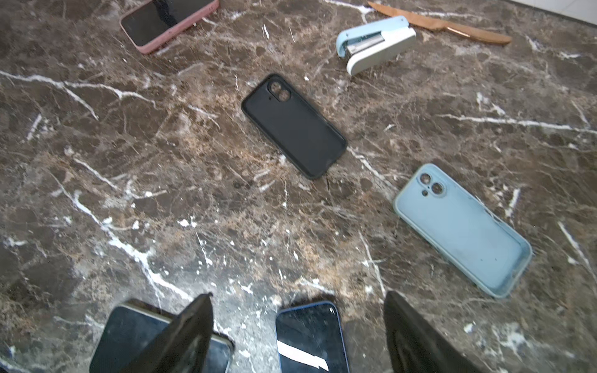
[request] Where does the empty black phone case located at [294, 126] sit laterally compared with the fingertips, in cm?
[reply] Close to 0.2cm to the left.
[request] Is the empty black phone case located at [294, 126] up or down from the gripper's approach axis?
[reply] Go up.
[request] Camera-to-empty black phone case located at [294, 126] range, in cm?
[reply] Maybe 28.7cm.
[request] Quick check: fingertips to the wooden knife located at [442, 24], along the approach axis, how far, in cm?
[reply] Around 32.0cm to go.
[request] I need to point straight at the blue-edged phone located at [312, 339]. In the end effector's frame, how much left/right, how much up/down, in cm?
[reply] The in-plane displacement from the gripper axis to the blue-edged phone located at [312, 339] amounts to 1.7cm to the right and 15.7cm down.
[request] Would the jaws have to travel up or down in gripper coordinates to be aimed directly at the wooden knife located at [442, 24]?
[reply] To aim directly at the wooden knife located at [442, 24], the end effector must shift, in its own frame, up.
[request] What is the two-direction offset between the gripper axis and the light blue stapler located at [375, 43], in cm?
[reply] Move the gripper 11.0cm to the right and 12.1cm up.
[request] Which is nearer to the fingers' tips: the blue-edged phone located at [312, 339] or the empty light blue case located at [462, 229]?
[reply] My pick is the blue-edged phone.
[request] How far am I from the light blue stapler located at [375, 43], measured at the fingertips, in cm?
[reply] It measures 32.3cm.
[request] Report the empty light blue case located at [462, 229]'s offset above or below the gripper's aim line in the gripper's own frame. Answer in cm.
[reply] Go 6.9cm down.
